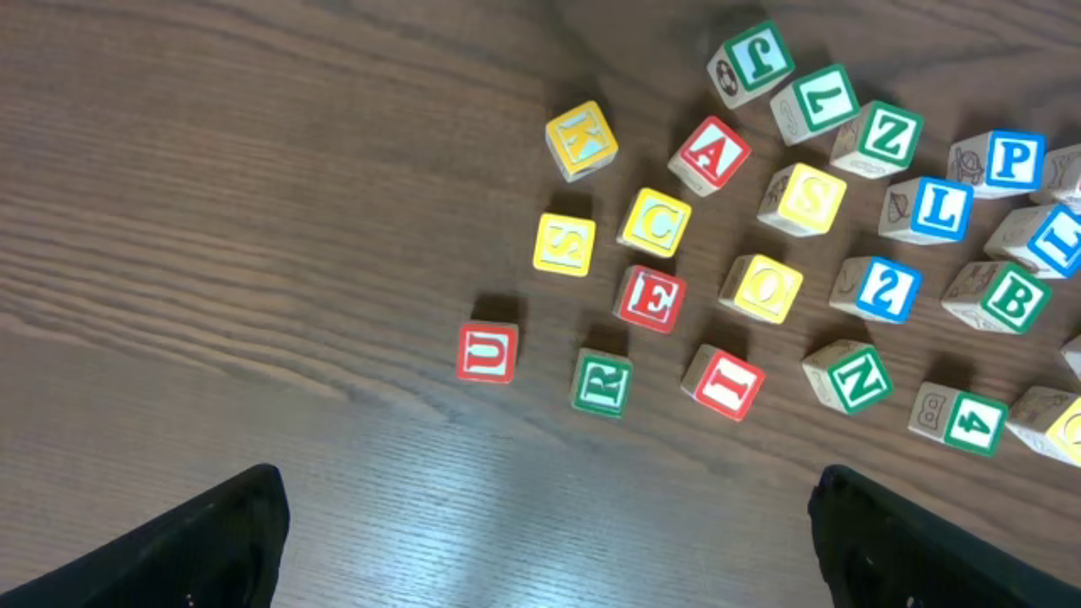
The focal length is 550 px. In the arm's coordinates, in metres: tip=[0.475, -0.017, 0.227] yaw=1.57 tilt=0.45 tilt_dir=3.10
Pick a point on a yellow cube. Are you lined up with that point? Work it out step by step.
Yellow cube: pixel (654, 225)
Where the gripper would land: (536, 357)
Error right in the image ≈ 0.062 m
Error up in the image ≈ 0.074 m
Image right, in the arm's axes = (cos(yaw), sin(yaw)) = (cos(1.57), sin(1.57)) = (0.001, 1.000)
Image up, in the arm's axes = (-sin(yaw), cos(yaw)) = (-1.000, 0.001)
Move = error right · image right + error up · image up = 0.062 · (0.001, 1.000) + 0.074 · (-1.000, 0.001) = (-0.074, 0.062) m
New position = tip + move = (0.475, -0.017) + (-0.074, 0.062) = (0.401, 0.045) m
Length of the move = √((-0.074)² + 0.062²) = 0.097 m
Lined up (within 0.02 m)? 0.097 ≥ 0.02, so no
